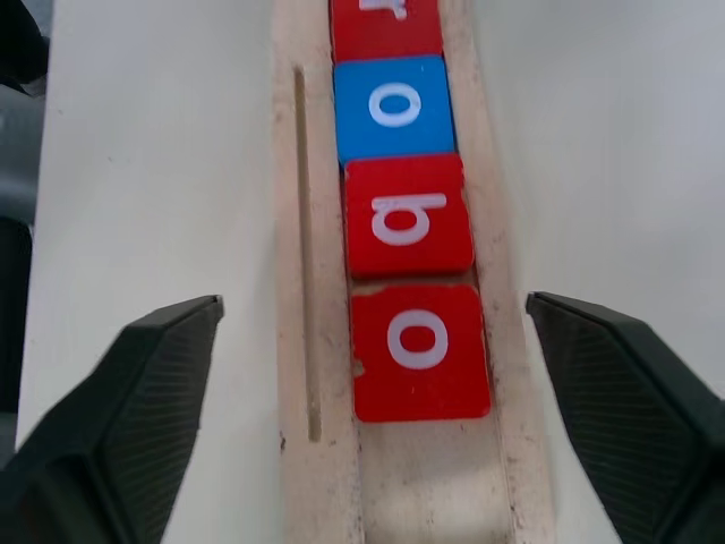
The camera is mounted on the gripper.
Give me the depth of the spot at (467, 325). Answer in a sentence.
Answer: As far as I can tell, the spot at (467, 325) is 0.099 m from the camera.
How distant is the spot at (513, 286) from the spot at (254, 290)? Answer in a sentence.
Answer: In the real scene, the spot at (254, 290) and the spot at (513, 286) are separated by 0.071 m, point to point.
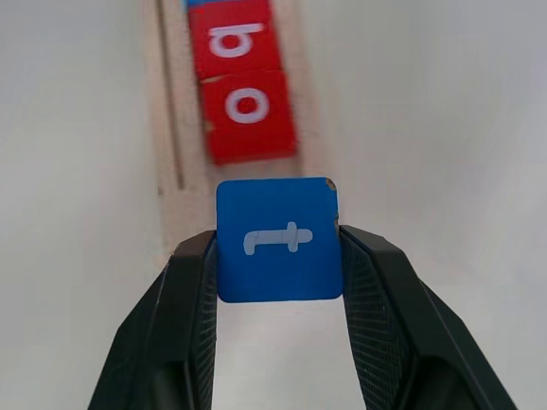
Give me the depth of the spot at (441, 234). Answer in a sentence.
Answer: As far as I can tell, the spot at (441, 234) is 0.139 m from the camera.
How distant is the spot at (441, 234) from the spot at (237, 255)? Answer in a sentence.
Answer: In the real scene, the spot at (237, 255) and the spot at (441, 234) are separated by 0.085 m, point to point.
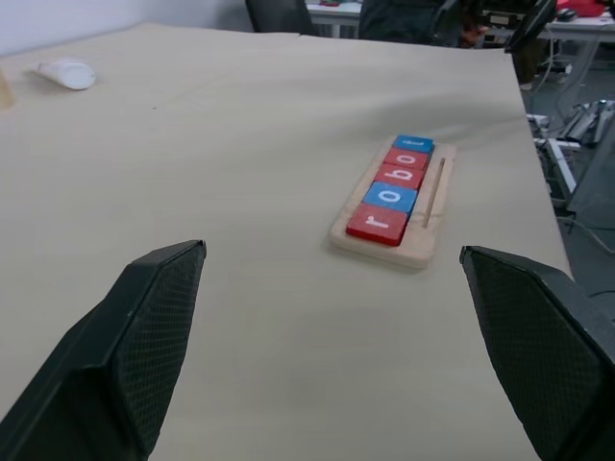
Give me the depth of the spot at (496, 133). Answer in a sentence.
Answer: As far as I can tell, the spot at (496, 133) is 0.353 m from the camera.
How distant is the spot at (540, 241) from the spot at (405, 292)? Answer in a sentence.
Answer: In the real scene, the spot at (405, 292) and the spot at (540, 241) are separated by 0.101 m, point to point.
